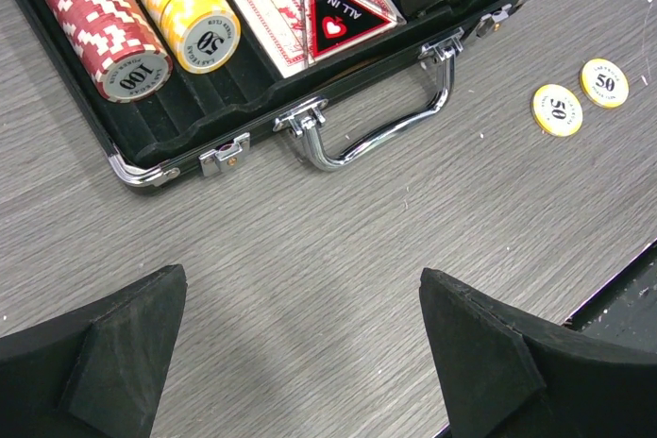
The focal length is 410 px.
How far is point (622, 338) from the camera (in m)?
0.260
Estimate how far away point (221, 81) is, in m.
0.237
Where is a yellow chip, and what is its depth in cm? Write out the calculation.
Location: (604, 82)
Opposite edges: (585, 64), (623, 102)
Apparent size = sqrt((623 - 585)^2 + (102 - 64)^2) = 54 px
Actual size: about 4.0 cm
Depth = focal length * actual size / apparent size = 410 * 4.0 / 54 = 30.4 cm
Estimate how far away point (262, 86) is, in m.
0.232
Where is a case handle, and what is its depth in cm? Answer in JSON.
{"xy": [304, 118], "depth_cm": 21.7}
